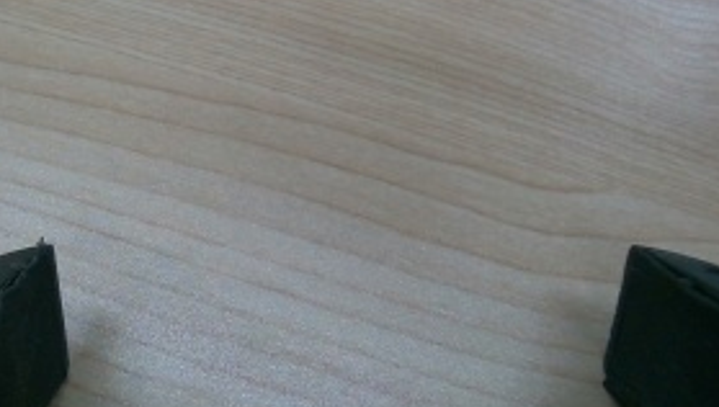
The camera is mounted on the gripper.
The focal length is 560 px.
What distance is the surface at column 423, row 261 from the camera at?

4.4 inches

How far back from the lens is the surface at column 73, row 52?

4.9 inches

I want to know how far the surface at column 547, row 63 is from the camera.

5.4 inches

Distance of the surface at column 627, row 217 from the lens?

4.8 inches

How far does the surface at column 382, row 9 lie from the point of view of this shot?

5.5 inches

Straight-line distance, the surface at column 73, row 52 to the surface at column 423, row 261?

3.6 inches

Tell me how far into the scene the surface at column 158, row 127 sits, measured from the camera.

4.6 inches

